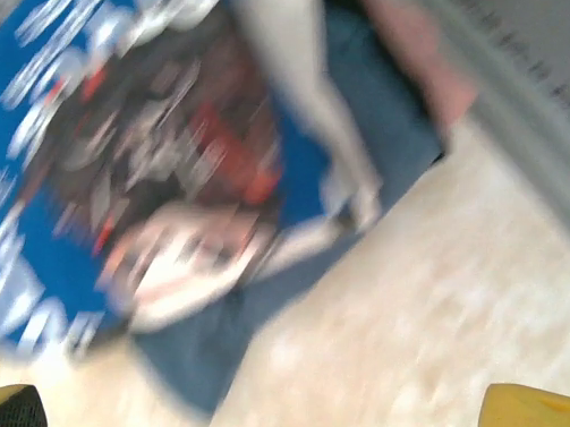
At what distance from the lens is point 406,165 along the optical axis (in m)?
0.26

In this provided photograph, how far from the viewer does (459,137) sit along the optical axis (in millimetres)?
311

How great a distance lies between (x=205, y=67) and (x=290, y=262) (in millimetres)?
111

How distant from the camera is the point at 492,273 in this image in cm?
27.5

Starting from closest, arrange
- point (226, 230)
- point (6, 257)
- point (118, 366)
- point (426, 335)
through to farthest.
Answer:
1. point (226, 230)
2. point (6, 257)
3. point (426, 335)
4. point (118, 366)

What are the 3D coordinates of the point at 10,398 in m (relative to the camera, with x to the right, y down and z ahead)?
(-0.052, 0.035, 0.079)

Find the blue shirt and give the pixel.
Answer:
(67, 189)

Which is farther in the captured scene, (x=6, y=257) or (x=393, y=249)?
(x=393, y=249)

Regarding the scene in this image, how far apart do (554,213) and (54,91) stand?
1.009ft

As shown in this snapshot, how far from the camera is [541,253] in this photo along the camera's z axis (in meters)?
0.27

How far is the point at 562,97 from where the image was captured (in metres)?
0.31

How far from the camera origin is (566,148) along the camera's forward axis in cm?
29.3

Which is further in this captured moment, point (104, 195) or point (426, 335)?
point (426, 335)

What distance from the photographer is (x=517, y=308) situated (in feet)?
0.87

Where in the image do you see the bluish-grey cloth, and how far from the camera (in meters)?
(203, 348), 0.256 meters

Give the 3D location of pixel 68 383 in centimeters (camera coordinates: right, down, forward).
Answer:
(-16.3, 12.8, 31.8)

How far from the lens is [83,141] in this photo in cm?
23.9

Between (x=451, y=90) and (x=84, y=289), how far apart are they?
251 mm

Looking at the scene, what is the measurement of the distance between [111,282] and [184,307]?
0.04 m
